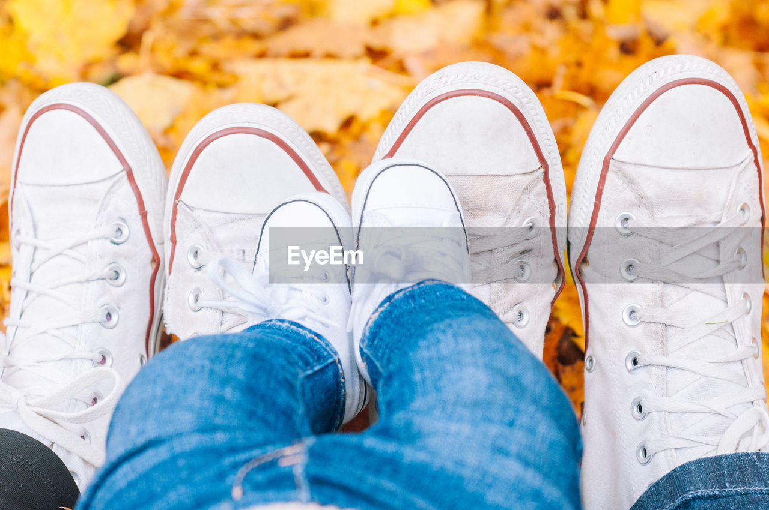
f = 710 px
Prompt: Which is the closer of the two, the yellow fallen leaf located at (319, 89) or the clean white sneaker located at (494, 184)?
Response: clean white sneaker

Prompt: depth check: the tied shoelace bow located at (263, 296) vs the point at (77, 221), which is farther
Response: point at (77, 221)

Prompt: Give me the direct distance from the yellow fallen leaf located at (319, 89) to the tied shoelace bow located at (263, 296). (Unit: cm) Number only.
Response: 18.7

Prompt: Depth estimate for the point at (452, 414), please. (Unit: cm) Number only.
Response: 26.9

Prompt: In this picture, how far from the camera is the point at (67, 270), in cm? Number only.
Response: 45.4

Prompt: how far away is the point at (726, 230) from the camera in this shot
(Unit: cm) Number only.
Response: 42.8

